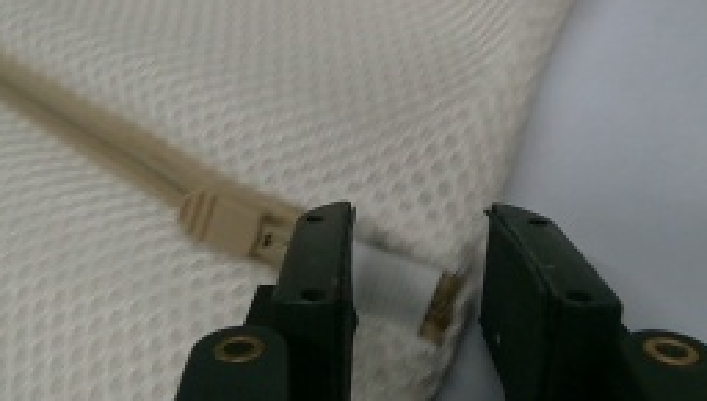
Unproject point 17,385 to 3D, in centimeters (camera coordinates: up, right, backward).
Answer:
(-3.5, -6.3, -11.1)

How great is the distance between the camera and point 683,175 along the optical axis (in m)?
0.121

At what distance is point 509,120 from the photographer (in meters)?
0.122

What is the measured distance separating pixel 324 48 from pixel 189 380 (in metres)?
0.109

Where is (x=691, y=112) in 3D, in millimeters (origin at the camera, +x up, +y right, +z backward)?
(19, 72, -127)

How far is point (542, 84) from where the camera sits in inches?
5.16

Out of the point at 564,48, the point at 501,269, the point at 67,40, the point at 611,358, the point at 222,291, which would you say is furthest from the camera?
the point at 67,40

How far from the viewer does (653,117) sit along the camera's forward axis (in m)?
0.128

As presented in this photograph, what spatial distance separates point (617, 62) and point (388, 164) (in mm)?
61

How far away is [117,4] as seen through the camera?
17.6cm

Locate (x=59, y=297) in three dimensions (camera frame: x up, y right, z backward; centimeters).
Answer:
(-2.0, -5.9, -12.1)

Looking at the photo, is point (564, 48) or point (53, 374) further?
point (564, 48)

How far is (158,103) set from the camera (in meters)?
0.147

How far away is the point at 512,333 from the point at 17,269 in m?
0.103

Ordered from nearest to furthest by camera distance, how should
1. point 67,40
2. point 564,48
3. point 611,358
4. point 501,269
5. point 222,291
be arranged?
point 611,358 < point 501,269 < point 222,291 < point 564,48 < point 67,40

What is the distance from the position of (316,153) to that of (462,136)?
31 mm

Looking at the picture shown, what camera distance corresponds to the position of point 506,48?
13.6cm

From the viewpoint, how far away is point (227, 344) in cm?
6.8

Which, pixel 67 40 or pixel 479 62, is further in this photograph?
pixel 67 40

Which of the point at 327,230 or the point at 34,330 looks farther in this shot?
the point at 34,330

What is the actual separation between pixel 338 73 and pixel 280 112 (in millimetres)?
19

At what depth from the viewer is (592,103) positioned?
133mm
